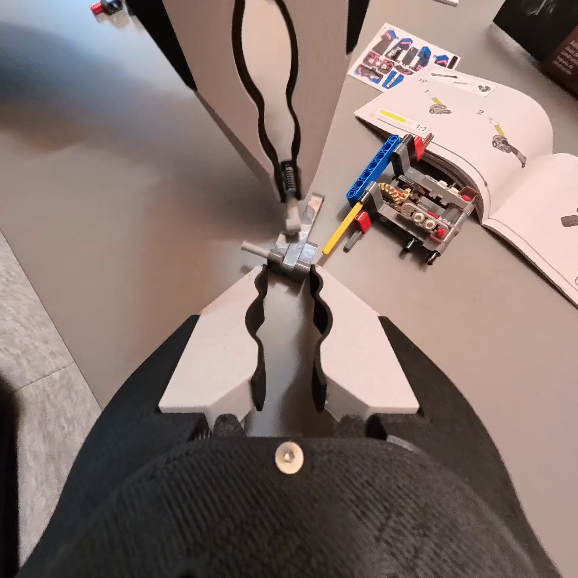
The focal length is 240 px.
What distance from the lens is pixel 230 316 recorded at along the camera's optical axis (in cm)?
9.3

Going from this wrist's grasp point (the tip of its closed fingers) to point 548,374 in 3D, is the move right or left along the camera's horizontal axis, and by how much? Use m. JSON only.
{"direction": "right", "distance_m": 0.161}

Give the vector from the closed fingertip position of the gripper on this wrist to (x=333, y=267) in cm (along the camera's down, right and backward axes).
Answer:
(0.0, 2.9, -0.8)

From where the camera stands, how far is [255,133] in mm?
109

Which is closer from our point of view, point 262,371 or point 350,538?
point 350,538

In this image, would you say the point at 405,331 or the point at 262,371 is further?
the point at 405,331

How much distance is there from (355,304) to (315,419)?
7.6 cm

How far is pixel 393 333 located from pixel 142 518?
0.08 metres

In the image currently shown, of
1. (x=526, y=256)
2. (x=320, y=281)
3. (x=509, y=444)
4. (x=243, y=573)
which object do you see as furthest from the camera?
(x=526, y=256)

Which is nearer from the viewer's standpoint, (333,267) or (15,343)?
(333,267)

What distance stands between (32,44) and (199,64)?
228 millimetres

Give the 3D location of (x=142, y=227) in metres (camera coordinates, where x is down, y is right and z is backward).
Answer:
(-0.040, -0.096, -0.158)

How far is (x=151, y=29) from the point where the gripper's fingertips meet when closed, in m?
0.11

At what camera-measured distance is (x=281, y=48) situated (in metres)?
0.21

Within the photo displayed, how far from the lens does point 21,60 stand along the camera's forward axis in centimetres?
18.8

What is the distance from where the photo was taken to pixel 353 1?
8.1cm

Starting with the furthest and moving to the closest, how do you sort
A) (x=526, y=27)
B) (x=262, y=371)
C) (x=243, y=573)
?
(x=526, y=27)
(x=262, y=371)
(x=243, y=573)

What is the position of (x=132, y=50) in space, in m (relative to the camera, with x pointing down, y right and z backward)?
(-0.196, -0.129, -0.200)

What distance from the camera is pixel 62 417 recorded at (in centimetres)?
17.5

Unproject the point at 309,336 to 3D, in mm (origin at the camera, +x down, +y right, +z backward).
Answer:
(29, 13, -147)

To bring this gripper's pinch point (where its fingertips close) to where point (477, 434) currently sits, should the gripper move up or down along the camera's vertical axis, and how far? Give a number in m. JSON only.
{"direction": "down", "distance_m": 0.049}

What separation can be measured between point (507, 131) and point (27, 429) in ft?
1.31

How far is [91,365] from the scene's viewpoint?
0.13m

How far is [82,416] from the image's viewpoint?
0.18 metres

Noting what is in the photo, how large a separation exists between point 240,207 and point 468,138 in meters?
0.17

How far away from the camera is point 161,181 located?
168 millimetres

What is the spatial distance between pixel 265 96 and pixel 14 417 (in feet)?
0.98
